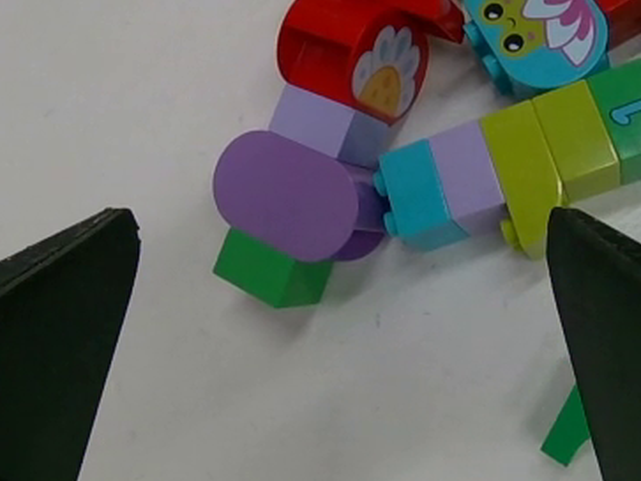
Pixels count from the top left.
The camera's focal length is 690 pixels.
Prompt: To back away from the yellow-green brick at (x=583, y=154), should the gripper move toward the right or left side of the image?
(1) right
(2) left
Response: (2)

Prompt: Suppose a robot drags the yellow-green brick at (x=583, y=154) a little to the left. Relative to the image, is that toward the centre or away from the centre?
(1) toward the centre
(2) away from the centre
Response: (1)

